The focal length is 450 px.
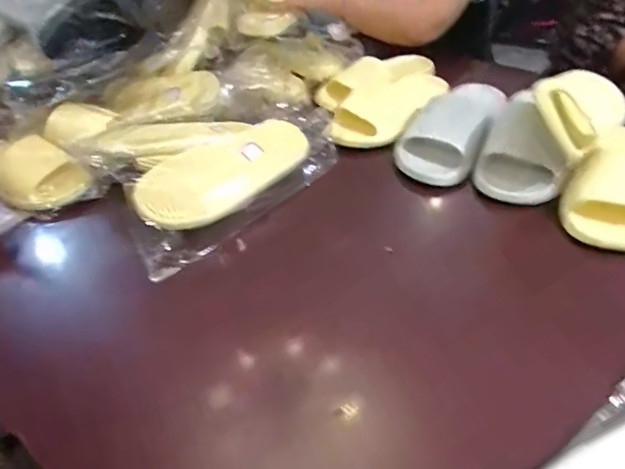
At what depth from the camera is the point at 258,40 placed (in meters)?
0.825

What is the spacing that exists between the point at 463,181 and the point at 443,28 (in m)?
0.488

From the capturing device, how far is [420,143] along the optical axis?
0.697 metres

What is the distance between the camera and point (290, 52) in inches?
34.07

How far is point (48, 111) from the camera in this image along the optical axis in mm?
669

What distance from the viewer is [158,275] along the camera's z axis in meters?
0.531

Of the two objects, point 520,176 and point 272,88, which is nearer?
point 520,176

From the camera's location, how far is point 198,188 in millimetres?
595

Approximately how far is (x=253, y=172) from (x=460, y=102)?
0.336m

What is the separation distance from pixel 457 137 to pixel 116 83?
55.1cm

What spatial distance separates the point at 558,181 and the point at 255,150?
40.4 centimetres

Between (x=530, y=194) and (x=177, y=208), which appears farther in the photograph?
(x=530, y=194)

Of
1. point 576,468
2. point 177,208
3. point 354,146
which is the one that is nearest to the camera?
point 576,468

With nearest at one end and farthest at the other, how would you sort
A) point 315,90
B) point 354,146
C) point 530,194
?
point 530,194 → point 354,146 → point 315,90

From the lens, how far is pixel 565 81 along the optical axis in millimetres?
610

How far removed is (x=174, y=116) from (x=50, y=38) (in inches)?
9.99

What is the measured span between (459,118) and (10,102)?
0.694 metres

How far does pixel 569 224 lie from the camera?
0.600 m

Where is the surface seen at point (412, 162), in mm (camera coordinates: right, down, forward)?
(144, -105, 674)

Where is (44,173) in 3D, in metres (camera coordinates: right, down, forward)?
(-0.396, -0.090, 0.642)

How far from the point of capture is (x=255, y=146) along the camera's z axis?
2.071ft

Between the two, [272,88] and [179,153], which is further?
[272,88]

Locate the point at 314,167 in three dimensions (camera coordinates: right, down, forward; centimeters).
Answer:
(0.2, -10.1, 69.2)
